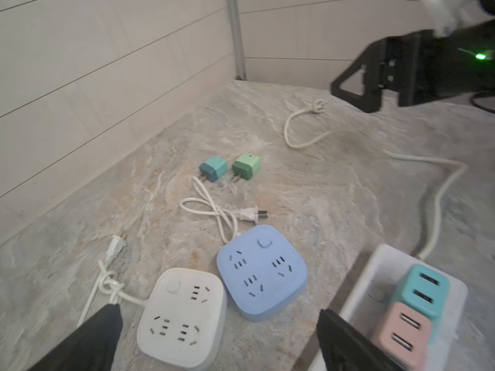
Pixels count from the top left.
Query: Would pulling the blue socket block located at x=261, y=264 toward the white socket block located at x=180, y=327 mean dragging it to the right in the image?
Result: No
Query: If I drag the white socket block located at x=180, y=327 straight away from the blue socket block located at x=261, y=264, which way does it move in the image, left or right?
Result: Left
